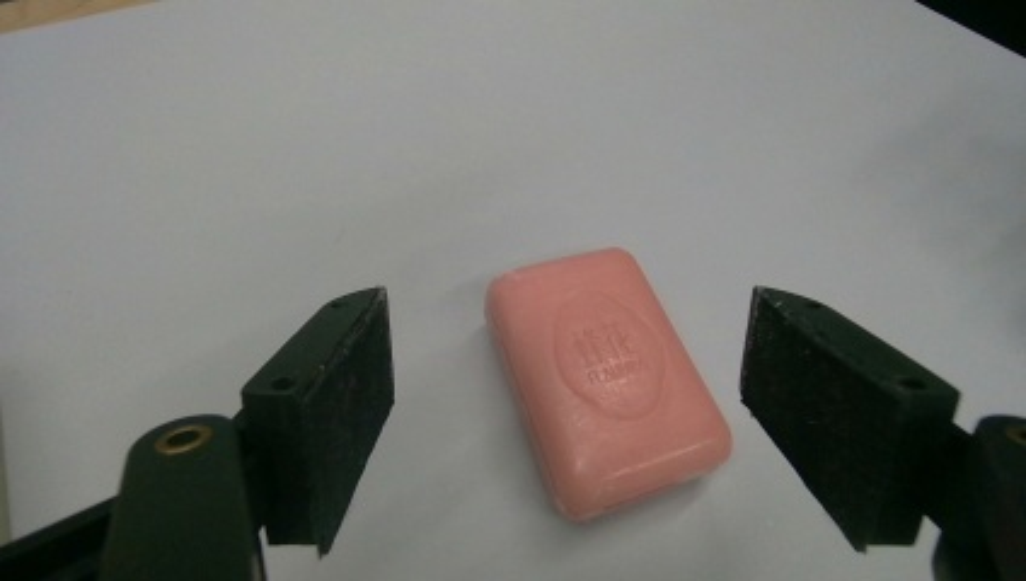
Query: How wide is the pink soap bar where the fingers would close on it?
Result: Roughly 5.2 cm.
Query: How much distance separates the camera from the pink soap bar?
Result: Somewhere near 14.4 cm.
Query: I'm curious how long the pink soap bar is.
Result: My estimate is 7.5 cm.
